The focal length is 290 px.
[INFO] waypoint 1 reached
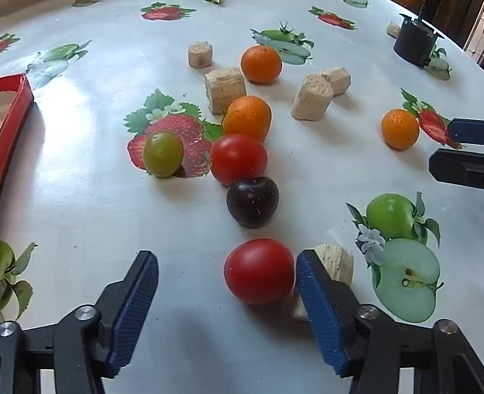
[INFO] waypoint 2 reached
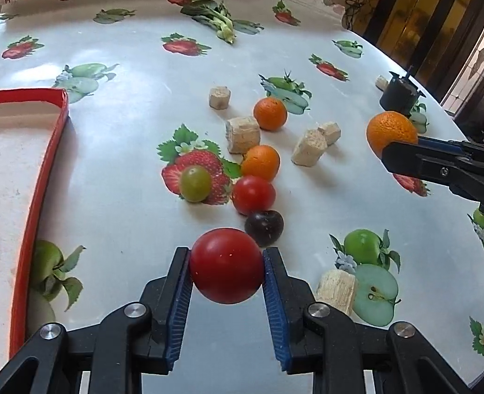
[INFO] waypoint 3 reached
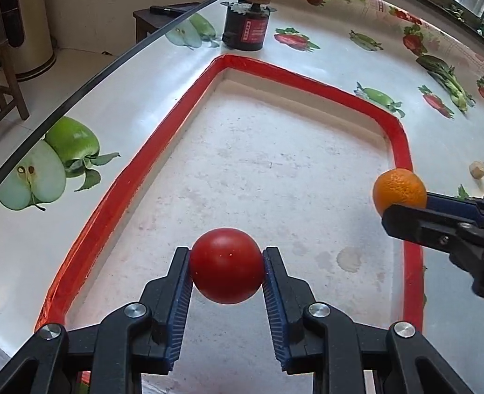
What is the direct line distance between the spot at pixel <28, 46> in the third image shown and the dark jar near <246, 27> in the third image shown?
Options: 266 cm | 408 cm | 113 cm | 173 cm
173 cm
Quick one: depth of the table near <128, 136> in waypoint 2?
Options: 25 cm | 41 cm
25 cm
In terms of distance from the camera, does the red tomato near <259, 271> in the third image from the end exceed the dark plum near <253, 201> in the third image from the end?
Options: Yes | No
No
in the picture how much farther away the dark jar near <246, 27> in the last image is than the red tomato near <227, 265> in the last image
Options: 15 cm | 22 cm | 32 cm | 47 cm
22 cm
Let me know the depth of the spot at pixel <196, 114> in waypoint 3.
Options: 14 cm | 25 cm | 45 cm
25 cm
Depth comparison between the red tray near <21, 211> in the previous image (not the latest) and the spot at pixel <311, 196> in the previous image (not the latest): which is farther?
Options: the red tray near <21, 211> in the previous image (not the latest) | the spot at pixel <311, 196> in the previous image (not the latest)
the spot at pixel <311, 196> in the previous image (not the latest)
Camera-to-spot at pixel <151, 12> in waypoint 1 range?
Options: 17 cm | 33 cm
33 cm
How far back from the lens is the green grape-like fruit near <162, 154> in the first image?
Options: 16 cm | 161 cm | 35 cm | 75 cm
16 cm
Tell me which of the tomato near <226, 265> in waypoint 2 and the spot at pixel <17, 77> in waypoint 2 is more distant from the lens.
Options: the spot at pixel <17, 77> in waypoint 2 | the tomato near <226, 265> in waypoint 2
the spot at pixel <17, 77> in waypoint 2
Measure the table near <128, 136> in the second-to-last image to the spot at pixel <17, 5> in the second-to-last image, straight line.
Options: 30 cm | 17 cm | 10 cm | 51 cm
51 cm
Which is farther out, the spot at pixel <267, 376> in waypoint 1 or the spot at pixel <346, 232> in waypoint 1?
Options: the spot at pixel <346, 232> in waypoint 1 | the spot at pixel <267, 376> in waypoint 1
the spot at pixel <346, 232> in waypoint 1
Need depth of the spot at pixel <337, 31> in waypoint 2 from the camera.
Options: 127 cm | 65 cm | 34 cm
65 cm
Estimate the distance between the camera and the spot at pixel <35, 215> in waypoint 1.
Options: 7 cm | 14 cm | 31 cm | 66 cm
14 cm
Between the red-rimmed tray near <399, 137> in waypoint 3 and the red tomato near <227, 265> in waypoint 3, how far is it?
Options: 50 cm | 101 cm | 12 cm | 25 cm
25 cm
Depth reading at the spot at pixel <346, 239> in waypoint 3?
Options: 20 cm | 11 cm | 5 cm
20 cm
